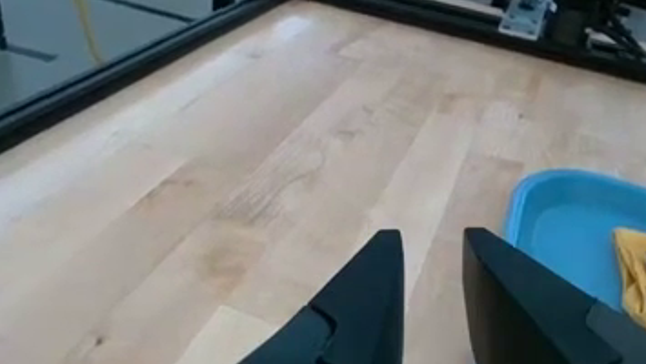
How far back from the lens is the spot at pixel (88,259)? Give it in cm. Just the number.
36.5
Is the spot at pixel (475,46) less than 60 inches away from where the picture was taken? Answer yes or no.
Yes.
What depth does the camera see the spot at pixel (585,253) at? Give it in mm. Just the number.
412
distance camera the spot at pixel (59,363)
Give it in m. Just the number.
0.306
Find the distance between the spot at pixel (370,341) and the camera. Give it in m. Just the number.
0.066
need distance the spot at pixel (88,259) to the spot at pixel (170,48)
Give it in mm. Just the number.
302
